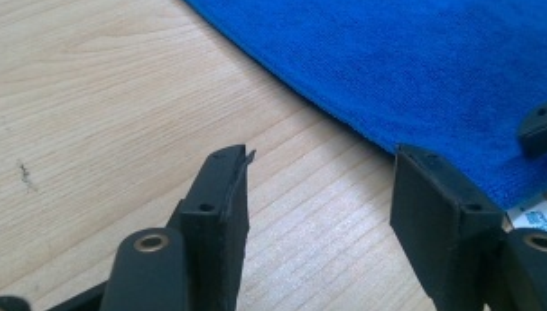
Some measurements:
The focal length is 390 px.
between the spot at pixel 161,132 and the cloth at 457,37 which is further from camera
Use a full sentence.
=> Depth comparison of the spot at pixel 161,132 and the cloth at 457,37: the farther is the cloth at 457,37.
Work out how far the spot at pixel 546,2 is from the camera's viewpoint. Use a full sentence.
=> The spot at pixel 546,2 has a depth from the camera of 24 cm.
